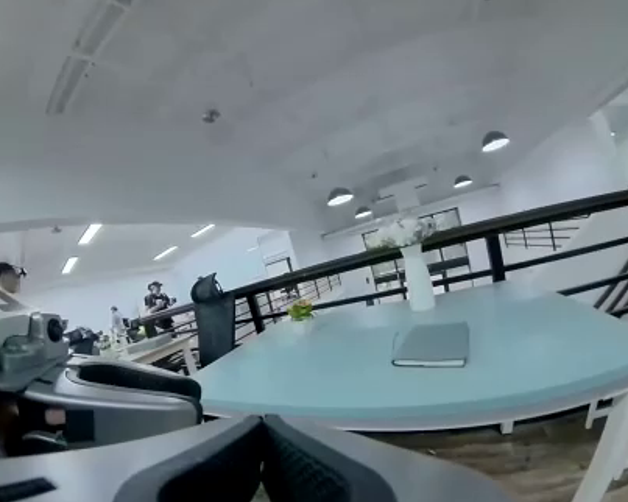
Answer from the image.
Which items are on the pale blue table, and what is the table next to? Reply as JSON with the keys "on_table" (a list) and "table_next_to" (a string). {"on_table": ["grey notebook", "white vase with white flowers", "small yellow and red flowers"], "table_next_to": "black railing"}
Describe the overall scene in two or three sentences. A wide-angle view shows a bright white indoor space with a pale blue table in front of a black railing. A few items, including flowers, rest on the table, and dark gripper fingers are visible at the bottom edge. People are in the background on the left, and lamps hang from the ceiling.
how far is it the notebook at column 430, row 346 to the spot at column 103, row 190 approximately 10.8ft
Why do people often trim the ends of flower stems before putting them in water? A fresh cut helps the stems take up water so the flowers last longer.
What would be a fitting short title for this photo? Robot gripper in a bright workspace
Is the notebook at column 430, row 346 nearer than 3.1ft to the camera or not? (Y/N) Y
